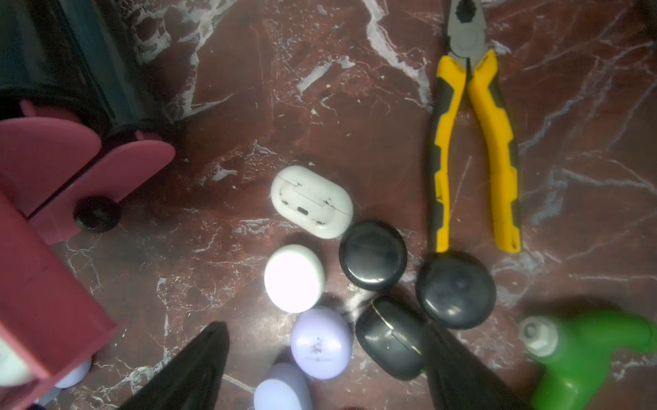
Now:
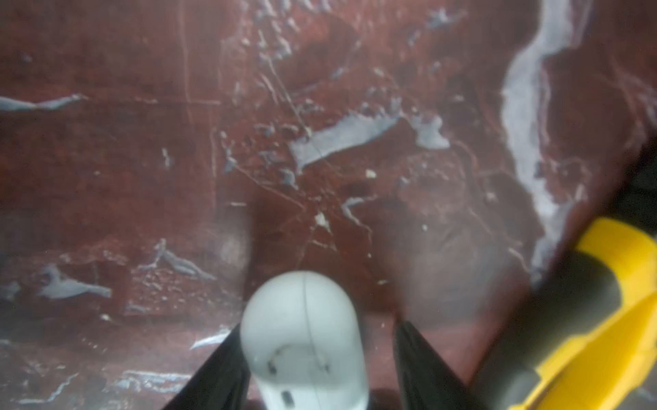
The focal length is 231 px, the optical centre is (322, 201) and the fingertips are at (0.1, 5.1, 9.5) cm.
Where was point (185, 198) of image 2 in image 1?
[263, 119]
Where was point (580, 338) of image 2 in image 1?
[445, 115]
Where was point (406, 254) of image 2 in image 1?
[355, 116]
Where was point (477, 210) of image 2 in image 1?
[379, 85]
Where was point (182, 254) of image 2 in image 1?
[262, 144]
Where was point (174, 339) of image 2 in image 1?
[260, 194]
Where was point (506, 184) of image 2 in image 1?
[387, 69]
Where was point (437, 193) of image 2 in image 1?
[358, 84]
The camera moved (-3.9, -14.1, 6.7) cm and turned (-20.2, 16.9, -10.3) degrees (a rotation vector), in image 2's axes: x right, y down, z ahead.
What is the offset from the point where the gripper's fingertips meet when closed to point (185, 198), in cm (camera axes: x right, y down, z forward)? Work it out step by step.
Match in image 1: (263, 119)
Lens distortion: small
Without the rotation = (263, 119) rotated by (20.2, -16.9, 10.3) degrees = (187, -36)
Parallax in y = -36 - 198 = -234 px
Pixels from centre = -36 - 201 = -237 px
Depth = (focal length * move down - pixels from centre * move ahead) / parallax = (231 * (-14.1) - (-237) * 6.7) / (-234) = (-3257.1 - (-1587.9)) / (-234) = -1669.2 / (-234) = 7.1 cm
Right of the camera = (x - centre x) * depth / focal length = (185 - 322) * 7.1 / 231 = -4.2 cm
Down from the camera = (y - centre y) * depth / focal length = (198 - 201) * 7.1 / 231 = -0.1 cm
Offset = (right, down, depth) - fingertips = (-4.2, -0.1, 7.1) - (0.1, 5.1, 9.5) = (-4.3, -5.2, -2.4) cm
Between the fingers? no
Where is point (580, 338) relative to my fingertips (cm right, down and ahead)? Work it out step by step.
Match in image 1: (445, 115)
Lens distortion: small
Without the rotation = (445, 115) rotated by (20.2, -16.9, 10.3) degrees = (403, 44)
Parallax in y = 44 - 338 = -294 px
Pixels from centre = 44 - 201 = -157 px
Depth = (focal length * move down - pixels from centre * move ahead) / parallax = (231 * (-14.1) - (-157) * 6.7) / (-294) = (-3257.1 - (-1051.9)) / (-294) = -2205.2 / (-294) = 7.5 cm
Right of the camera ≈ 8.4 cm
Down from the camera ≈ 4.2 cm
Offset = (right, down, depth) - fingertips = (8.4, 4.2, 7.5) - (0.1, 5.1, 9.5) = (8.3, -0.9, -2.0) cm
Between the fingers? no
